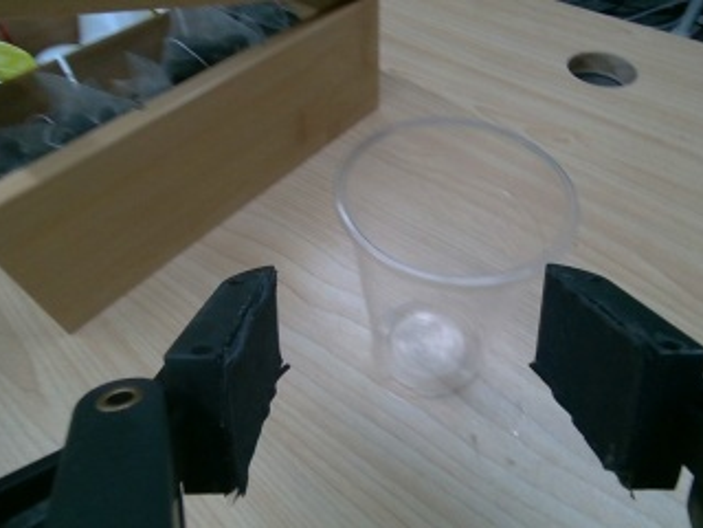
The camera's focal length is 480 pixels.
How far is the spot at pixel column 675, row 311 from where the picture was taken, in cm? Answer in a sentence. The spot at pixel column 675, row 311 appears at a camera distance of 21.7 cm.
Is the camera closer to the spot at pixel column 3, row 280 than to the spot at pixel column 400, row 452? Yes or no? No.
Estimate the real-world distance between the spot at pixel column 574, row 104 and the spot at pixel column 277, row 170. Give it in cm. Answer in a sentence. distance from the spot at pixel column 574, row 104 to the spot at pixel column 277, row 170 is roughly 20.7 cm
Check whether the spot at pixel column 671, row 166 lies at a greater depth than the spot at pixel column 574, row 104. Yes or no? No.
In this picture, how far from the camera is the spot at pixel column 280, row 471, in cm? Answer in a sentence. The depth of the spot at pixel column 280, row 471 is 18.2 cm.
